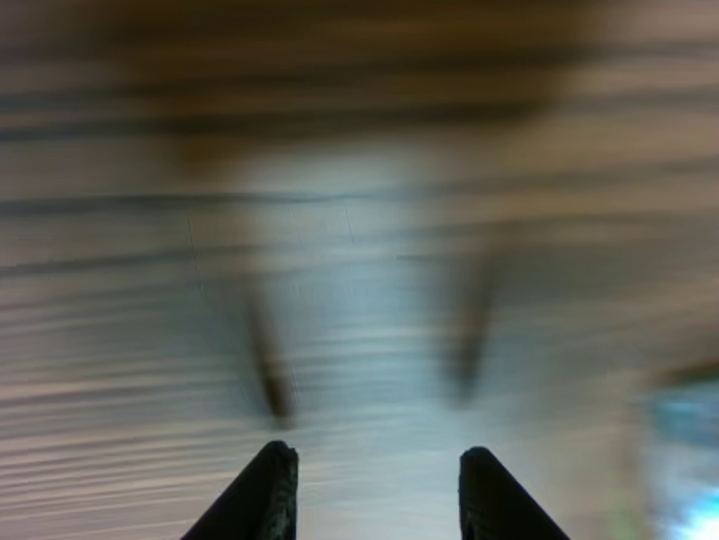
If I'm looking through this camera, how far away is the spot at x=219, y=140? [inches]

2.3 in

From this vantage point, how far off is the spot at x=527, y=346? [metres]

0.088 m

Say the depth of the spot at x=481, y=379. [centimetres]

9.4 cm

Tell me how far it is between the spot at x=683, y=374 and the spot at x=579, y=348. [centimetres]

2.6 cm

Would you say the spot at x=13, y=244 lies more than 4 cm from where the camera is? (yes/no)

yes

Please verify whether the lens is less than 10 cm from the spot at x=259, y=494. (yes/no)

yes

